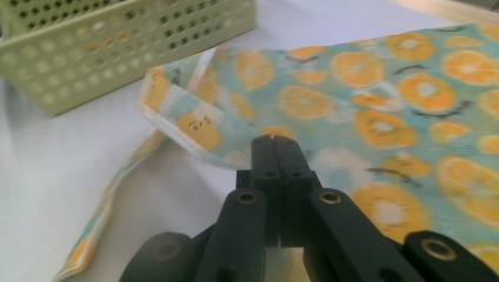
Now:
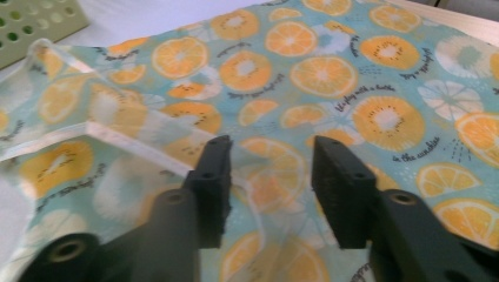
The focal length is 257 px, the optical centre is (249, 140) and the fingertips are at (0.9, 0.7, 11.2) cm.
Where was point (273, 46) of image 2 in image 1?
[452, 72]
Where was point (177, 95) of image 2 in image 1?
[360, 103]
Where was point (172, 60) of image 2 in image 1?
[349, 71]
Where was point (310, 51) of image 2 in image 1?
[495, 82]
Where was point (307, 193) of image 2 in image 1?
out of view
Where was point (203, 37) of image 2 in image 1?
[377, 54]
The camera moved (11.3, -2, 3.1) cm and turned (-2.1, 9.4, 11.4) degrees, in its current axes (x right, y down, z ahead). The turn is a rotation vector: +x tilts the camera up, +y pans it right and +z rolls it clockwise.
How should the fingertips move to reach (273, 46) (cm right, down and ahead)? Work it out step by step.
Match in image 1: (452, 72)
Lens distortion: small
Without the rotation = (452, 72) rotated by (2.1, -9.4, -11.4) degrees = (377, 38)
Shift in x = 377 - 273 = 104 px
Pixels from centre = 377 - 249 = 128 px
Depth = (focal length * move right - pixels from centre * move ahead) / shift = (257 * 11.3 - 128 * 3.1) / 104 = (2904.1 - 396.8) / 104 = 2507.3 / 104 = 24.1 cm
Right of the camera = (x - centre x) * depth / focal length = (273 - 249) * 24.1 / 257 = 2.3 cm
Down from the camera = (y - centre y) * depth / focal length = (46 - 140) * 24.1 / 257 = -8.8 cm
Offset = (right, down, depth) - fingertips = (2.3, -8.8, 24.1) - (0.9, 0.7, 11.2) = (1.4, -9.5, 12.9) cm
If I closed now, would that point be between the fingertips? no
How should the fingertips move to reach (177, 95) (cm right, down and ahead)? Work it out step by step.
Match in image 1: (360, 103)
Lens distortion: small
Without the rotation = (360, 103) rotated by (2.1, -9.4, -11.4) degrees = (304, 79)
Shift in x = 304 - 177 = 127 px
Pixels from centre = 304 - 249 = 55 px
Depth = (focal length * move right - pixels from centre * move ahead) / shift = (257 * 11.3 - 55 * 3.1) / 127 = (2904.1 - 170.5) / 127 = 2733.6 / 127 = 21.5 cm
Right of the camera = (x - centre x) * depth / focal length = (177 - 249) * 21.5 / 257 = -6.0 cm
Down from the camera = (y - centre y) * depth / focal length = (95 - 140) * 21.5 / 257 = -3.8 cm
Offset = (right, down, depth) - fingertips = (-6.0, -3.8, 21.5) - (0.9, 0.7, 11.2) = (-6.9, -4.5, 10.3) cm
If I closed now, would that point be between the fingertips? no
